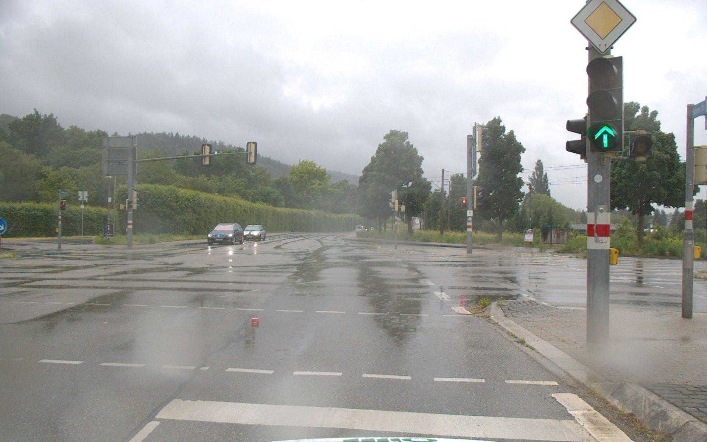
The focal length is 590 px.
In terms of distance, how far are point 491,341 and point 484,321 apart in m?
1.51

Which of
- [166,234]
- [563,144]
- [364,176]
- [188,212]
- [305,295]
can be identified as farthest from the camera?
[364,176]

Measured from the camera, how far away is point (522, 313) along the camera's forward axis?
977 centimetres

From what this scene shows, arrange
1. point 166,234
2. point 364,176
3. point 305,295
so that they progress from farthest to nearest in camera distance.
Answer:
1. point 364,176
2. point 166,234
3. point 305,295

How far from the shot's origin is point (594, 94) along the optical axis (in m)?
7.51

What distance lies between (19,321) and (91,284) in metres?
5.65

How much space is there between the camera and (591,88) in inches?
302

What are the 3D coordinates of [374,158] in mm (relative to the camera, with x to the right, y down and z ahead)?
(1679, -6124, 64646)

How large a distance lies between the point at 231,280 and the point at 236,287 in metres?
1.57

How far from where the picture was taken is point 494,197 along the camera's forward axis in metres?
45.6

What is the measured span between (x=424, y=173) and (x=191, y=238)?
21.7 meters

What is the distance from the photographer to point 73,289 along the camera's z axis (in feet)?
42.4

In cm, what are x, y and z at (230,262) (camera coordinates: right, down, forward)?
(-465, 155, 2151)

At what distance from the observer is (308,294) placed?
12317 millimetres

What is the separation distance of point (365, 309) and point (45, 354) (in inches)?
205

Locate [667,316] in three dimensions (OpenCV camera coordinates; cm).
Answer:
(513, 157, 991)

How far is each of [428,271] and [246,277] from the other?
19.0ft

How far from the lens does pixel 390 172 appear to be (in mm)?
53070

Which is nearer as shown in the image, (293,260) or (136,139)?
(293,260)

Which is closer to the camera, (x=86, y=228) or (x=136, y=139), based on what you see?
(x=136, y=139)

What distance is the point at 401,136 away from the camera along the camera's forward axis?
178ft

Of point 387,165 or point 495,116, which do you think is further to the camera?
point 387,165

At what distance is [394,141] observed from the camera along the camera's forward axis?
52764 mm
